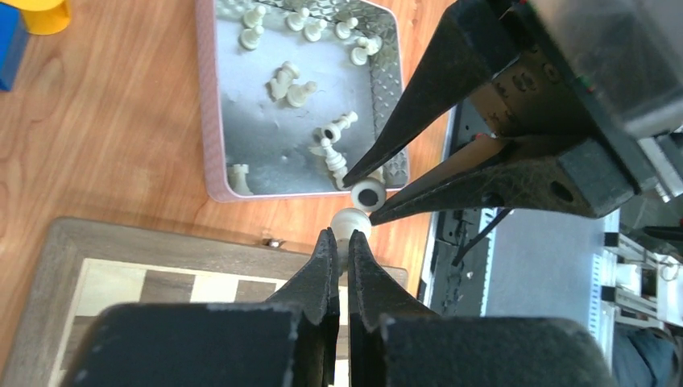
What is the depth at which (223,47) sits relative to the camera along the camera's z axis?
280 mm

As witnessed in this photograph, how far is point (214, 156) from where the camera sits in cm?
24.5

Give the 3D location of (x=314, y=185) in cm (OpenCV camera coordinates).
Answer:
(-3.0, -1.1, 32.0)

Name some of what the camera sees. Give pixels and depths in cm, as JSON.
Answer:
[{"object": "tin", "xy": [211, 105], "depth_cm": 24.3}]

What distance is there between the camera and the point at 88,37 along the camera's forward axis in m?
0.23

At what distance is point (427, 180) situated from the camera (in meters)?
0.17

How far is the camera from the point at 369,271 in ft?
0.32

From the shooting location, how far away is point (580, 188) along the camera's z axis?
9.3 cm

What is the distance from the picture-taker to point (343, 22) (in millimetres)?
336

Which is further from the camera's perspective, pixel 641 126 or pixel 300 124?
pixel 300 124

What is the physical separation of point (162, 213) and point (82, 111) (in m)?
0.08

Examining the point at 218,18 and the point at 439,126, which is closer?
the point at 218,18

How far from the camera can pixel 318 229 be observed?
326mm

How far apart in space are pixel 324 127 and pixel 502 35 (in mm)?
238

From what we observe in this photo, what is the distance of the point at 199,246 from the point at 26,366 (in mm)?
106

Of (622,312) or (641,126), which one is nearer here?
(641,126)

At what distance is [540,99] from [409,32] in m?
0.34

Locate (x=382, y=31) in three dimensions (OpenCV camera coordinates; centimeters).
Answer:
(3.5, -16.2, 34.0)
